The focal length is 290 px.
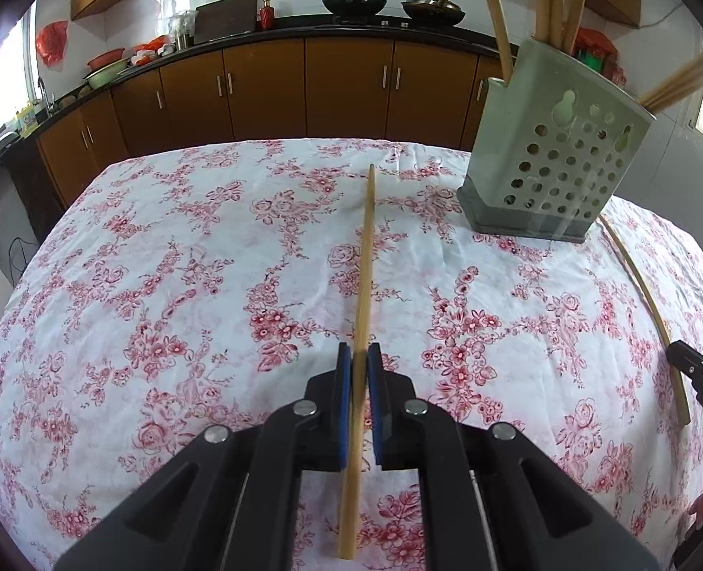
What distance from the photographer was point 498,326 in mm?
143

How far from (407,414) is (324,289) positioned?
0.10 m

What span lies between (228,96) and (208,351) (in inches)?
54.75

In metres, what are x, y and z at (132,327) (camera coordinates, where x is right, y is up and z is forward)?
(-0.130, -0.025, 0.131)

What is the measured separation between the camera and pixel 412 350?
0.440ft

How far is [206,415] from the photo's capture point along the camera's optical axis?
0.354 ft

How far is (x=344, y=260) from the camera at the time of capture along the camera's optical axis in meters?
0.17

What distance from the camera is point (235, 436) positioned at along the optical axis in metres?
0.06

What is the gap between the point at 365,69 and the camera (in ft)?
3.17

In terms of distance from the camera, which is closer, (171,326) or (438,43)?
(171,326)

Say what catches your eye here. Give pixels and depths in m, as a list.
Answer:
- bamboo chopstick [365,268]: 0.160 m
- floral tabletop [174,268]: 0.160 m
- perforated holder [555,138]: 0.127 m

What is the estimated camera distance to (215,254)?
16.9 cm

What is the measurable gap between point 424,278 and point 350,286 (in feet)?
0.14

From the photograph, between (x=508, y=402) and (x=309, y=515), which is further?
(x=508, y=402)

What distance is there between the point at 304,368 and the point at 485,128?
0.19m

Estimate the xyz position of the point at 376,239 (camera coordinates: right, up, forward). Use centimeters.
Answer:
(1.6, 2.9, 18.2)

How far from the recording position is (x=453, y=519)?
3.8 centimetres

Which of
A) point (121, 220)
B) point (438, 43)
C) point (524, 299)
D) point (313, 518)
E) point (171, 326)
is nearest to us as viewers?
point (313, 518)
